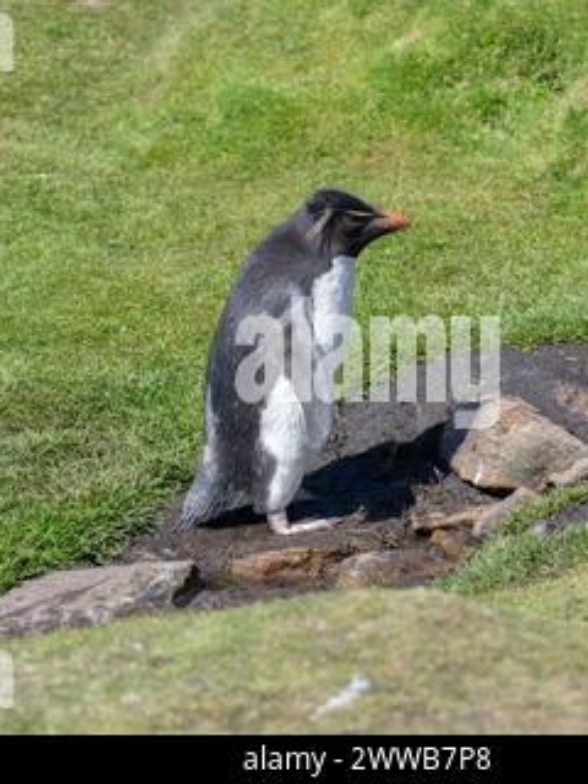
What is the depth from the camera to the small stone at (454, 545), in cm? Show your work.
Edges: (430, 542), (473, 542)
Actual span across the line of sight ~ 25.1 cm
Span in the image = 473 - 430 = 43 px
Focal length ~ 2050 px
Distance from the camera = focal length * actual span / span in the image = 2050 * 25.1 / 43 = 1196.6 cm
